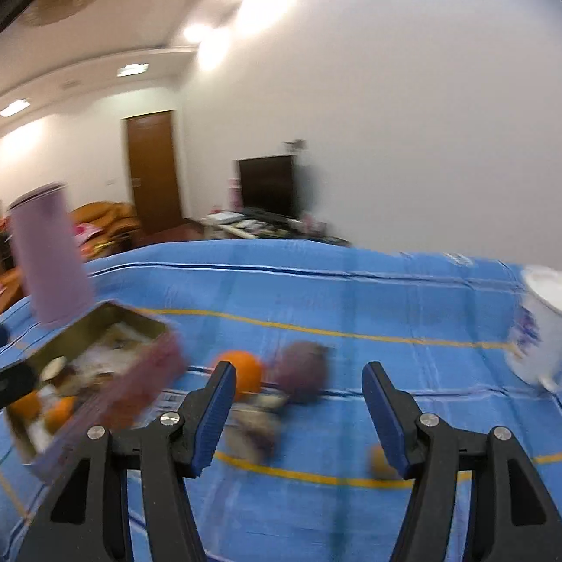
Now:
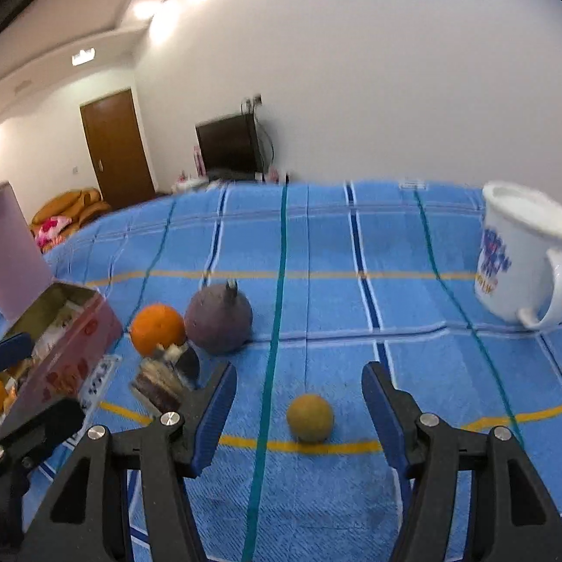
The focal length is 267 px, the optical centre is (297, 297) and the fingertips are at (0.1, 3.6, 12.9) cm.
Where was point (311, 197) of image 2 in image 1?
[372, 263]
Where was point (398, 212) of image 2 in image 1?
[448, 286]
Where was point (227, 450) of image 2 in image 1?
[312, 486]
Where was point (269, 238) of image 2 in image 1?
[335, 297]
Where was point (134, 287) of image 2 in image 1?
[195, 323]
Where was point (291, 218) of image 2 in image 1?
[355, 281]
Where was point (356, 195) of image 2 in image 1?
[413, 267]
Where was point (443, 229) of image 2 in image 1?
[485, 304]
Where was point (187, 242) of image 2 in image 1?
[253, 289]
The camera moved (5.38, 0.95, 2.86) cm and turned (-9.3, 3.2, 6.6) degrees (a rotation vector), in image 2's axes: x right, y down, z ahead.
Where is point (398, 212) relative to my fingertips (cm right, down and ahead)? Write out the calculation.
In image 1: (448, 286)
Lens distortion: too large to triangulate
Depth ≈ 25.7 cm
Right of the camera ≈ 10.7 cm
Down from the camera ≈ -9.0 cm
From the fingertips = (right, down, depth) − fingertips = (10.7, -9.0, 25.7) − (0.1, 3.6, 12.9) = (10.6, -12.6, 12.8) cm
If I closed now, would that point be between the fingertips? no
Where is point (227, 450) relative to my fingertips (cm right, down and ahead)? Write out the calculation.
In image 1: (312, 486)
Lens distortion: too large to triangulate
Depth ≈ 13.2 cm
Right of the camera ≈ -4.0 cm
Down from the camera ≈ 8.8 cm
From the fingertips = (right, down, depth) − fingertips = (-4.0, 8.8, 13.2) − (0.1, 3.6, 12.9) = (-4.1, 5.2, 0.3) cm
If I closed now, would that point be between the fingertips? no
